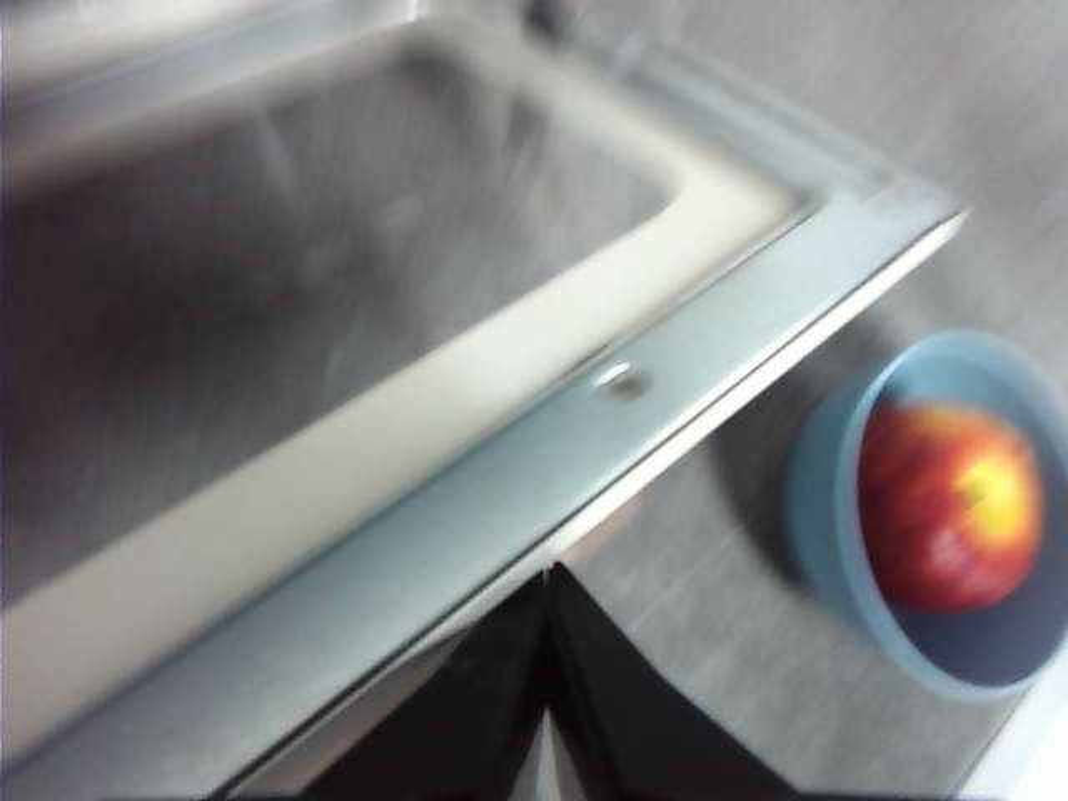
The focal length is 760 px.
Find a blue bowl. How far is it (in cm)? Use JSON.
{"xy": [826, 503], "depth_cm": 25.6}
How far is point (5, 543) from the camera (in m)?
0.149
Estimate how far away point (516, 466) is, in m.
0.132
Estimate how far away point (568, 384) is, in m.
0.144
